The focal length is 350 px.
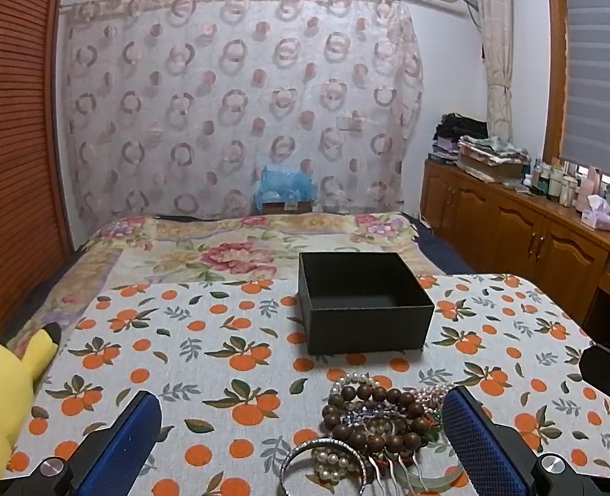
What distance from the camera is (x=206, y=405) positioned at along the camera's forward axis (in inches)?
10.85

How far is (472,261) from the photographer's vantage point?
1888 millimetres

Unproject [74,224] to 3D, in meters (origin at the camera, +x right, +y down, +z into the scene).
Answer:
(-1.590, -0.212, 2.048)

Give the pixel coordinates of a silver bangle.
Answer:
(323, 475)

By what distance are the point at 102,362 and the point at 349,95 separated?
7.112 feet

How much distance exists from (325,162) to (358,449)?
215.4cm

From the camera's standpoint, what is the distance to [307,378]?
315mm

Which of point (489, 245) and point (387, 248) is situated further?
point (489, 245)

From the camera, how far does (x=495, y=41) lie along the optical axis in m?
1.765

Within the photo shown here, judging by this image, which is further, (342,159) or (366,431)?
(342,159)

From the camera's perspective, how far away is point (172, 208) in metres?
2.163

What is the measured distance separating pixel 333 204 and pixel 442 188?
0.743 metres

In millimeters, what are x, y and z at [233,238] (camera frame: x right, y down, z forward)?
(-289, -40, 1394)

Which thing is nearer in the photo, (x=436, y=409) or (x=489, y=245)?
(x=436, y=409)

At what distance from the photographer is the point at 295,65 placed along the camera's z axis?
1998 millimetres

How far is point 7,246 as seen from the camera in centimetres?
76.5

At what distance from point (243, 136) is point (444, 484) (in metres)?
2.155

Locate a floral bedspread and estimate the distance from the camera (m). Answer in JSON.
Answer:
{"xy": [240, 248], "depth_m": 1.327}

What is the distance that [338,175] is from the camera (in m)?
2.285
